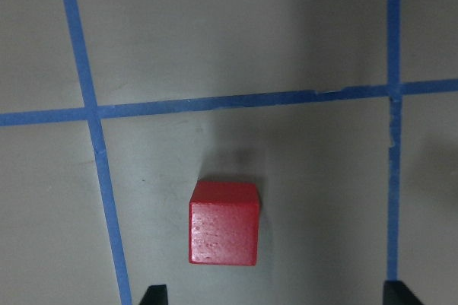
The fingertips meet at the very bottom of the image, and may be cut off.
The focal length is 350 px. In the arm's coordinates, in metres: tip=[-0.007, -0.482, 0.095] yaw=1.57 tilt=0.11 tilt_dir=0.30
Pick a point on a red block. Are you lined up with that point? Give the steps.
Red block: at (224, 233)
Where the gripper would land: (260, 221)
Offset right in the picture ≈ -0.024 m
Offset up in the picture ≈ -0.007 m
Picture right, in the arm's axes = (cos(yaw), sin(yaw)) = (cos(1.57), sin(1.57)) = (0.001, 1.000)
Picture up, in the arm's axes = (-sin(yaw), cos(yaw)) = (-1.000, 0.001)
Move = offset right · picture right + offset up · picture up = -0.024 · (0.001, 1.000) + (-0.007) · (-1.000, 0.001) = (0.007, -0.024) m
Goal = tip + move = (-0.007, -0.482) + (0.007, -0.024) = (0.000, -0.506) m
Length of the move = √(0.007² + (-0.024)²) = 0.025 m
Lined up (within 0.02 m)? 0.025 ≥ 0.02, so no
